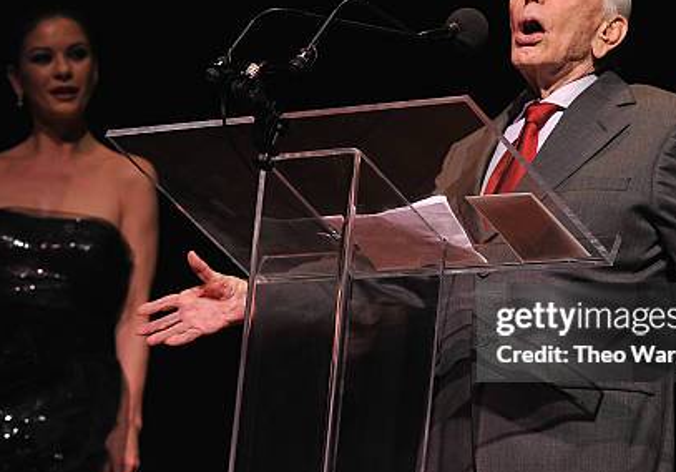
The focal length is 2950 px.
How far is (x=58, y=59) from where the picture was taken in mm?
8440

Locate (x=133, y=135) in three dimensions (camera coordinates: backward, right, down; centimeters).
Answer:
(-407, -28, -14)

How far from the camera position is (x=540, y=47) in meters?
5.44

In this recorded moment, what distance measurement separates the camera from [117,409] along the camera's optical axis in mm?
7838

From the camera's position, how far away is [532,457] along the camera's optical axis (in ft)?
14.8

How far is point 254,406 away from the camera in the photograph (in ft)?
12.9

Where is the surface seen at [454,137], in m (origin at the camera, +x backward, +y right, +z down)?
(-3.83, 0.15, -0.13)

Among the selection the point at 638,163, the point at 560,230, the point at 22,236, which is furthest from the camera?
the point at 22,236

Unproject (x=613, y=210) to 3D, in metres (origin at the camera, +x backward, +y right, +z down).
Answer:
(-4.77, 0.45, -0.04)

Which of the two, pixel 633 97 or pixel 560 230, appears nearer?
pixel 560 230

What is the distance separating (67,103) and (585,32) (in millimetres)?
3161

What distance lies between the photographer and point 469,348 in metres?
4.57

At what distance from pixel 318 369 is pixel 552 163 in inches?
44.6

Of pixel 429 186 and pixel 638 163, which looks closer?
pixel 429 186

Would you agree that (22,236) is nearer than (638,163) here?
No

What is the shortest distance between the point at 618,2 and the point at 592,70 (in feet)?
0.52

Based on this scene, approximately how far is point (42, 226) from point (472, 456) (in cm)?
366

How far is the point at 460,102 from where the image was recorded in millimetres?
3647

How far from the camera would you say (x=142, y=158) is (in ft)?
13.8

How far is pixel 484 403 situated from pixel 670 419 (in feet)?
1.07

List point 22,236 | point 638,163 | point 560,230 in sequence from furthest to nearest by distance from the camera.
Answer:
1. point 22,236
2. point 638,163
3. point 560,230

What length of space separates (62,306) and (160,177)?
3.73m

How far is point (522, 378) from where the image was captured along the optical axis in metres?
4.50
